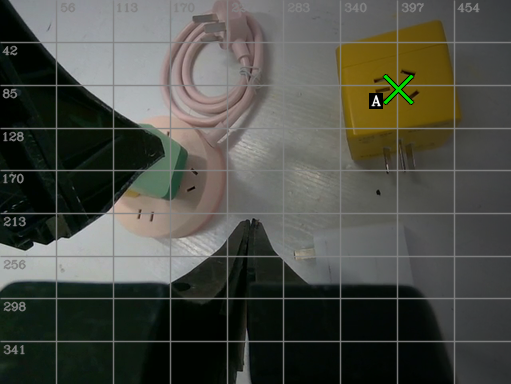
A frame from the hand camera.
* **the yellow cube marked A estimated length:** 0.084 m
